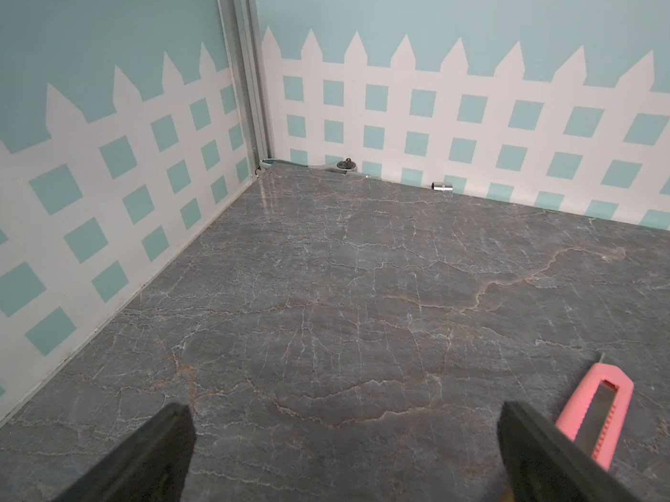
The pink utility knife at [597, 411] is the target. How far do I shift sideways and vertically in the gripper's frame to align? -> right by 16.2 centimeters / down by 9.1 centimeters
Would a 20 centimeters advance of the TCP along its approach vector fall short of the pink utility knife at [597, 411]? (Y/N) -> N
